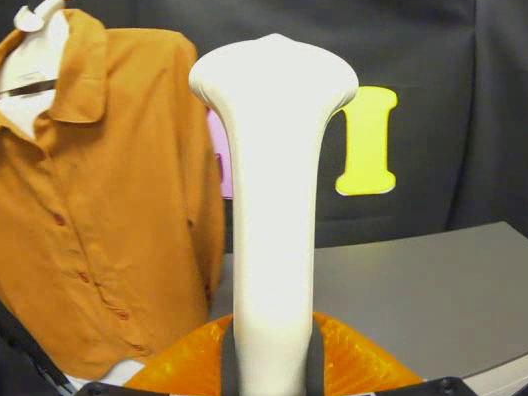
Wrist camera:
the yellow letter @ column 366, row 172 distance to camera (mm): 819
